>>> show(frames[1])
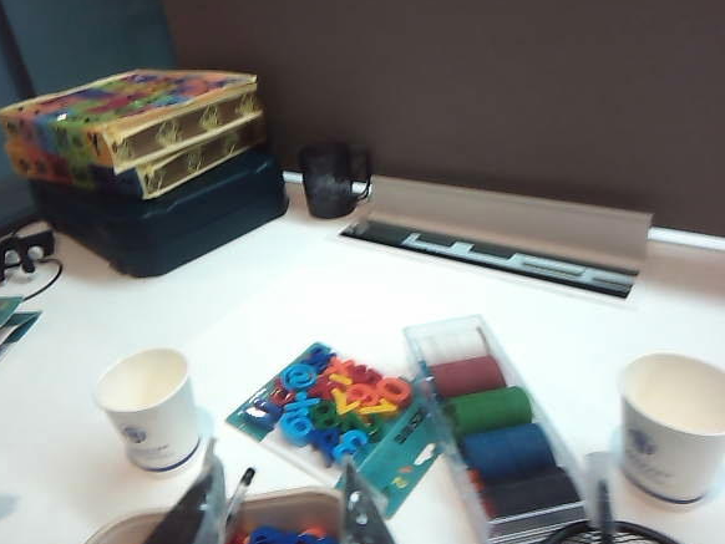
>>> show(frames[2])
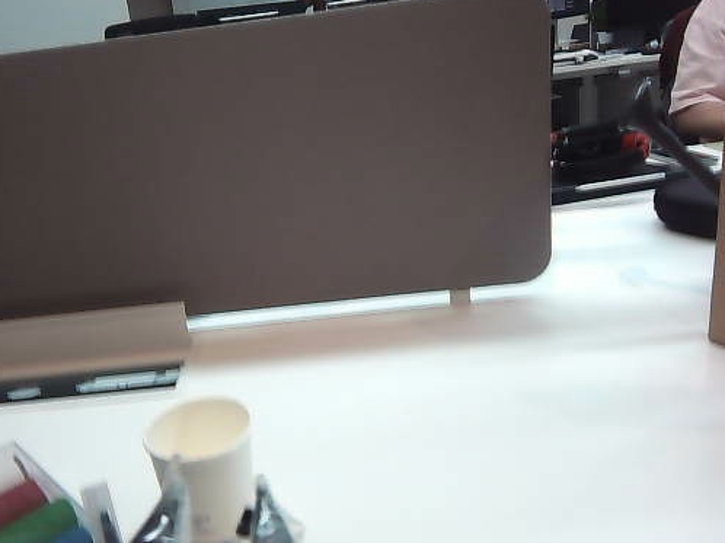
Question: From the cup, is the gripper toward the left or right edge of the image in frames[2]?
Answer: right

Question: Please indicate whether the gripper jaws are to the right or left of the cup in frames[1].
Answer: left

